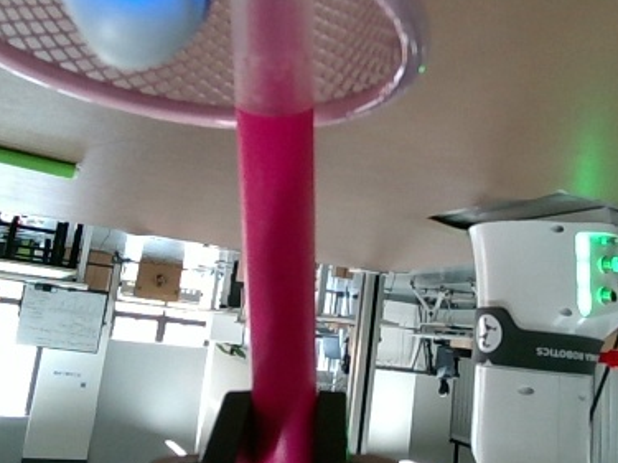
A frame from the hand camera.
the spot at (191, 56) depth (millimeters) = 126
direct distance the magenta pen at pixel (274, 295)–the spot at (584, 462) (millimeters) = 541
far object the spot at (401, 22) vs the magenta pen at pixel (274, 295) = magenta pen at pixel (274, 295)
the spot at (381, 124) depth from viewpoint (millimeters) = 420
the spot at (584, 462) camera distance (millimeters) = 570
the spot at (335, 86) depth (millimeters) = 123
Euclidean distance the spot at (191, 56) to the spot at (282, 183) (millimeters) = 32
